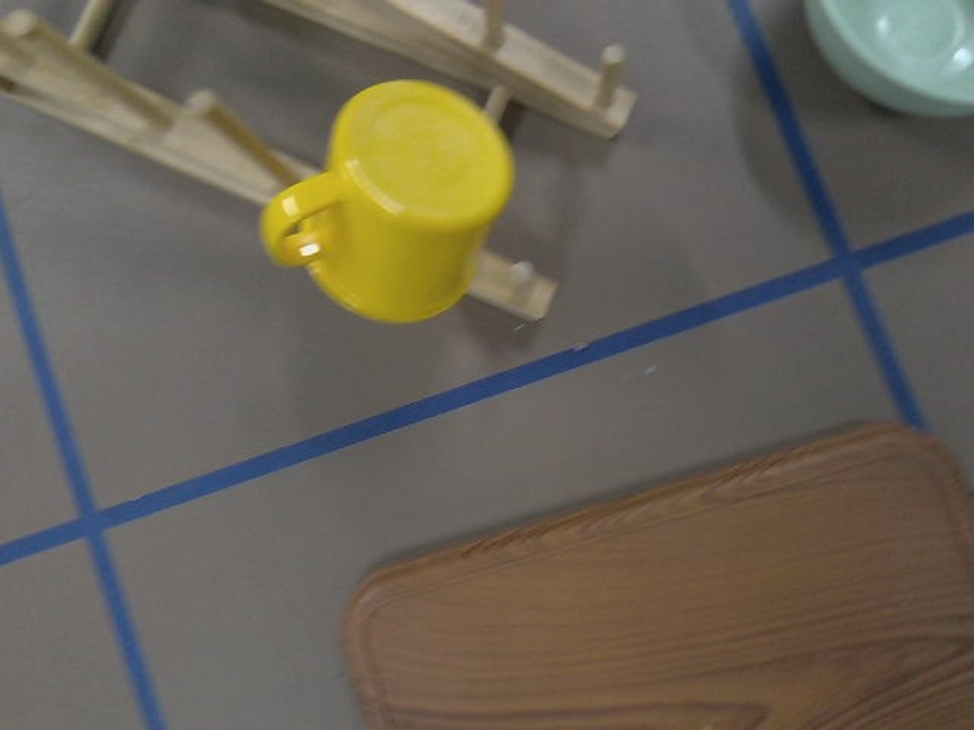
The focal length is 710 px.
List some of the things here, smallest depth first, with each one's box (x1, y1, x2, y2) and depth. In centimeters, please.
yellow mug: [262, 81, 513, 322], 24.3 cm
brown wooden tray: [345, 426, 974, 730], 32.6 cm
mint green bowl: [805, 0, 974, 117], 34.0 cm

